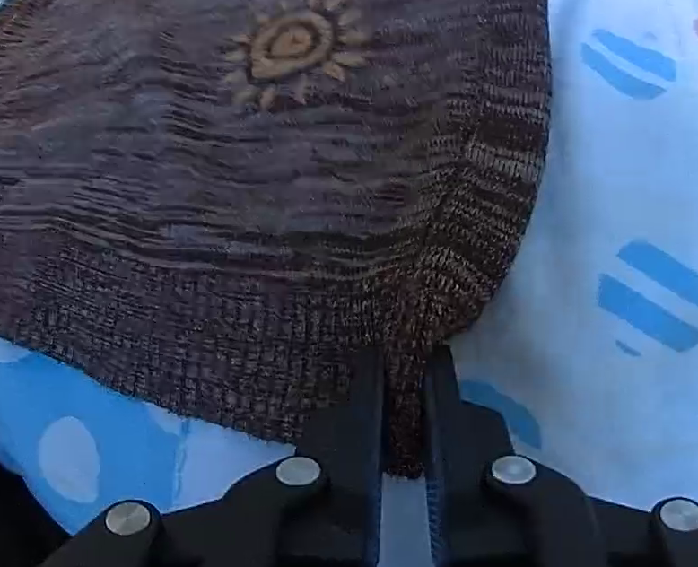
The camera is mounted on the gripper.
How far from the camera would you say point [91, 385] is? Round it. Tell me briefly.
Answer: It's 17 centimetres away.
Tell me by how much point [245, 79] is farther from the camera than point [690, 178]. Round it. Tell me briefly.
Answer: Something like 6 centimetres.
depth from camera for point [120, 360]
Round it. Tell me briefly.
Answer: Depth: 17 centimetres.
